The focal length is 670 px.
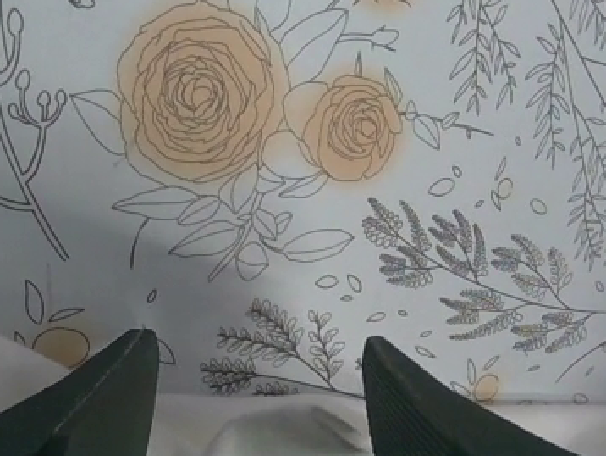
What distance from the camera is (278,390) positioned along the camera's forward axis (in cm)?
17.9

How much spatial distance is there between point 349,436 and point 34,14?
136mm

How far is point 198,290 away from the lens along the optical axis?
0.16 m

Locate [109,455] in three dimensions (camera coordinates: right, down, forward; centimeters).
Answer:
(-3.2, 3.7, 10.5)

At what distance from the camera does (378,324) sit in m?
0.19

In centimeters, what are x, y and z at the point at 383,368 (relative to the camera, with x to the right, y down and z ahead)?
(1.5, 2.6, 12.1)

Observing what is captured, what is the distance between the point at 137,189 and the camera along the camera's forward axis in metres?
0.14

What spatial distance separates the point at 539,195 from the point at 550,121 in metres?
0.02

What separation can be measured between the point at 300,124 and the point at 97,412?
3.43 inches

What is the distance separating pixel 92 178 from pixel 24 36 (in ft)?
0.10

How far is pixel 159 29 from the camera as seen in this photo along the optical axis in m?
0.14

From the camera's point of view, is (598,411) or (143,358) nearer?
(143,358)

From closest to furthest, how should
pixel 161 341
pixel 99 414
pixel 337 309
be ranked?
pixel 99 414 < pixel 161 341 < pixel 337 309

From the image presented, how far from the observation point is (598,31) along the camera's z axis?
199mm

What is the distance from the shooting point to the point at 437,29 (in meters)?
0.17

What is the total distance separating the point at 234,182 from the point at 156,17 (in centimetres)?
4.0

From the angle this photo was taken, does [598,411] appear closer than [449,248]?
No

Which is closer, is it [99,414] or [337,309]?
[99,414]

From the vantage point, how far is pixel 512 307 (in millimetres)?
214

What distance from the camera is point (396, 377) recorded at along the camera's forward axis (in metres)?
0.11

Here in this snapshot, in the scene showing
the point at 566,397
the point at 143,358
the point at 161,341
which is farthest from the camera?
the point at 566,397

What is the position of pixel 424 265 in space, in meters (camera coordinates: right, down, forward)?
(0.034, 0.011, 0.191)

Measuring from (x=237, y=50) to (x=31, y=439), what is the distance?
9.6cm
